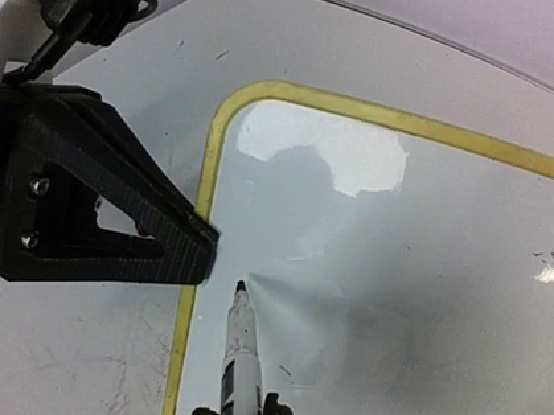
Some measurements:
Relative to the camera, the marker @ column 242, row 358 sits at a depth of 0.104 meters.
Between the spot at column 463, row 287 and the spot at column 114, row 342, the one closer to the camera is the spot at column 463, row 287.
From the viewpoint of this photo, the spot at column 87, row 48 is 0.521 meters away.
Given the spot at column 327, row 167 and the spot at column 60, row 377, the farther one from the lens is the spot at column 60, row 377.
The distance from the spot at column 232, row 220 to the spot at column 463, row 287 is 0.077 meters.
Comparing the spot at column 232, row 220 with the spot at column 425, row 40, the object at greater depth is the spot at column 425, row 40.
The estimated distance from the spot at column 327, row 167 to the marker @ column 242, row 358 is 0.061 meters.
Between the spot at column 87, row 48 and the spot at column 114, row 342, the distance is 0.400 meters.
